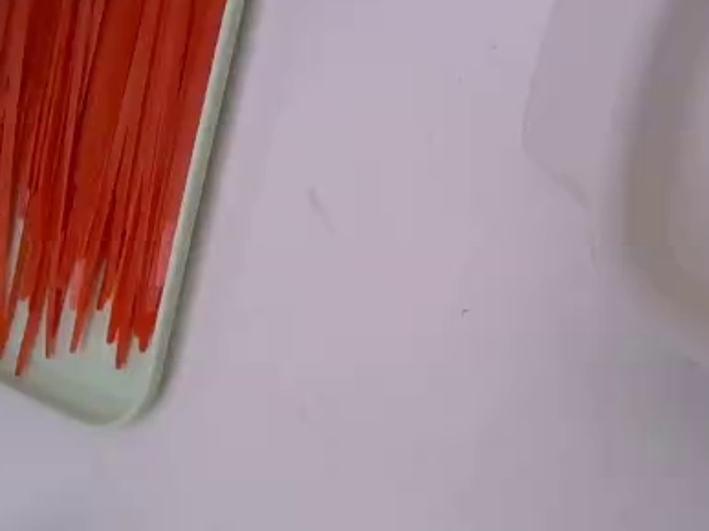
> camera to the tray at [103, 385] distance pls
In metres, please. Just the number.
0.332
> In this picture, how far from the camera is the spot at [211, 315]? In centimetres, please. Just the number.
31.0
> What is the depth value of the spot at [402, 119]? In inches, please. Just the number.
10.7
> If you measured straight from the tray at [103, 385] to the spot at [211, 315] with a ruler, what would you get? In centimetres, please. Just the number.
6.7
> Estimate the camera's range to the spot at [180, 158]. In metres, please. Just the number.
0.309
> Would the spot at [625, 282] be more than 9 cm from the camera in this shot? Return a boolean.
true
